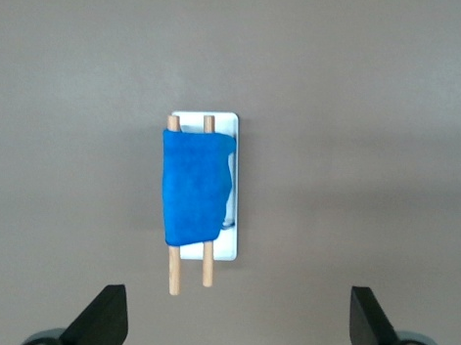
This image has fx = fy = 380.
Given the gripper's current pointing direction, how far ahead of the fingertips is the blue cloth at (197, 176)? 33.0 centimetres.
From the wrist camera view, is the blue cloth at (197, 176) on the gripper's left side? Yes.
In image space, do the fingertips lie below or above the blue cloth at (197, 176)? Below.
